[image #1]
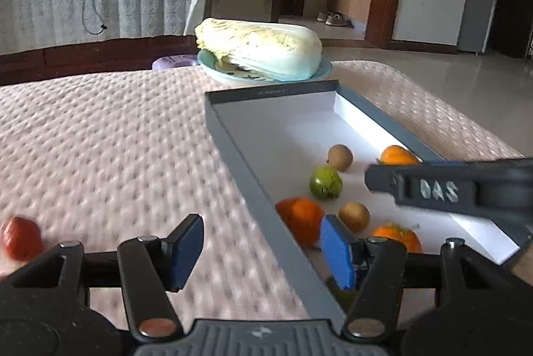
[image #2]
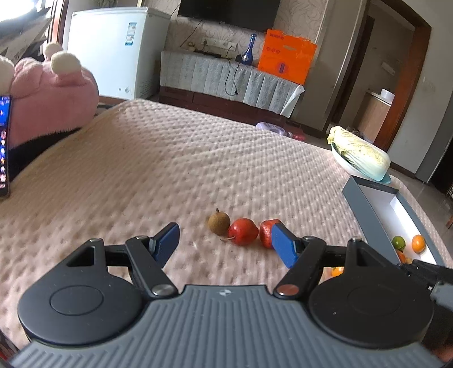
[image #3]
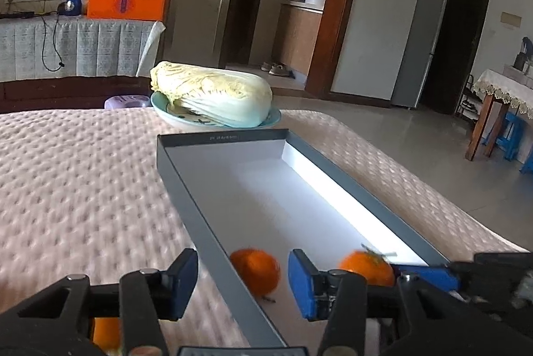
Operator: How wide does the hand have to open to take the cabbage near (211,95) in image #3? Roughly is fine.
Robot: The cabbage near (211,95) in image #3: about 8 centimeters.
